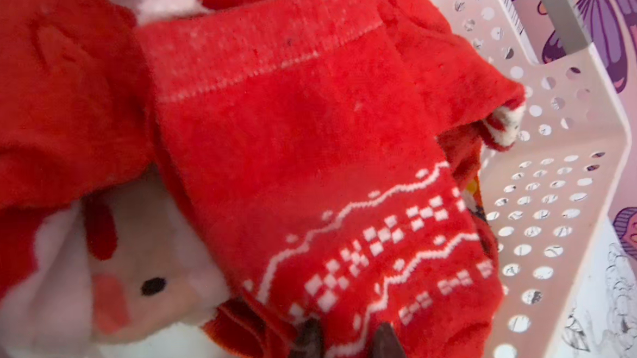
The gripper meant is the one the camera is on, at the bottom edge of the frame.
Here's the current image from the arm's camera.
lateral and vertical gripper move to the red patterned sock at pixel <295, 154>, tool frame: Left: 1 cm and up: 4 cm.
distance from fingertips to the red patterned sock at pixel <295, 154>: 5 cm.
